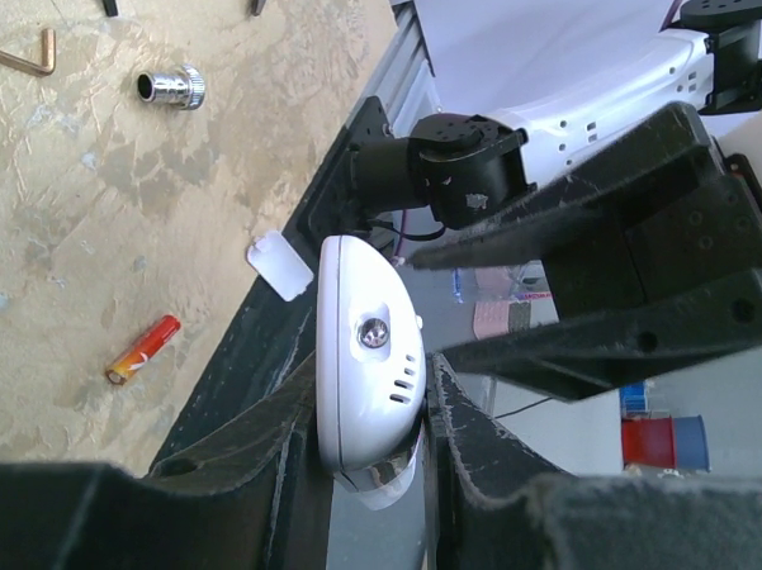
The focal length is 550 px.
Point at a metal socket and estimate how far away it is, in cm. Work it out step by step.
Position in the image: (176, 89)
Opposite edges: (137, 87), (204, 87)
Span in the image = 204 − 137 = 67 px
True span ≈ 3.2 cm
Depth = focal length × true span / span in the image = 550 × 3.2 / 67 = 26.3 cm
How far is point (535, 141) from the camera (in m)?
0.427
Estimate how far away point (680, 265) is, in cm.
20.9
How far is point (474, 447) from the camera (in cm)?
9.0
